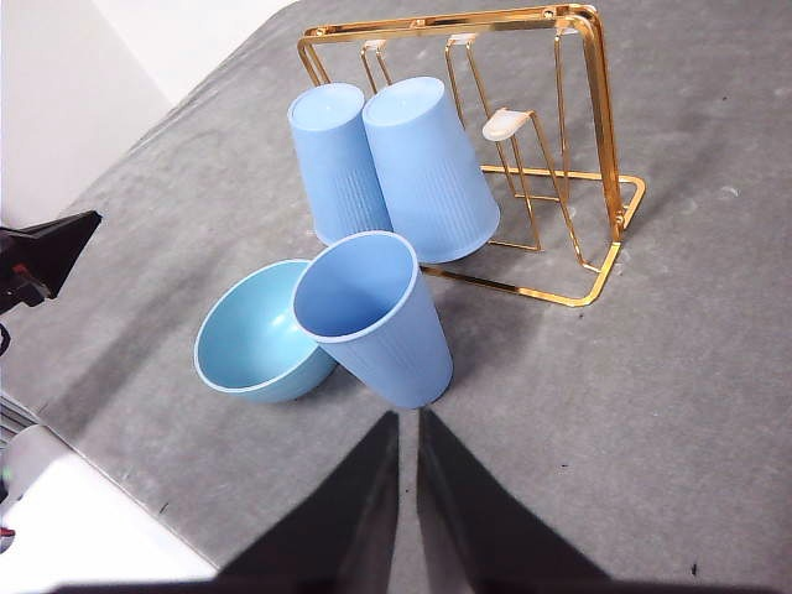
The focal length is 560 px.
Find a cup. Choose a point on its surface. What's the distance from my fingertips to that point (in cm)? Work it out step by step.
Where the fingertips would meet: at (410, 429), depth ≈ 12.3 cm
Cup: at (361, 302), depth ≈ 37.8 cm
Ahead = object depth - fingertip depth = 37.8 - 12.3 = 25.5 cm
Right of the fingertips ≈ -3.1 cm
Down from the fingertips ≈ -2.5 cm
Straight-line distance = sqrt(ahead^2 + right^2 + down^2) = sqrt(25.5^2 + (-3.1)^2 + (-2.5)^2) = 25.8 cm
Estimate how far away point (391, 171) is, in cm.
36.6
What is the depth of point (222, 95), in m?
0.874
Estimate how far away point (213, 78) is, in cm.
93.7
